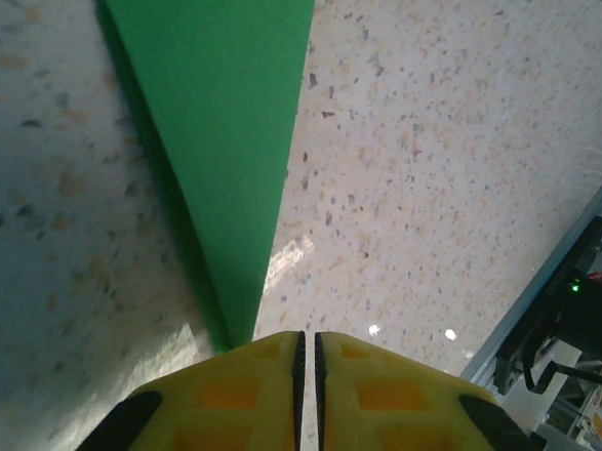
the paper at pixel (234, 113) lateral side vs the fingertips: Left.
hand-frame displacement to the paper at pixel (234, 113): Left: 15 mm, up: 53 mm, forward: 10 mm.
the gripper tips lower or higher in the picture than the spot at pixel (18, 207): Lower.
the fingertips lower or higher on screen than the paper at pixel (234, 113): Lower.
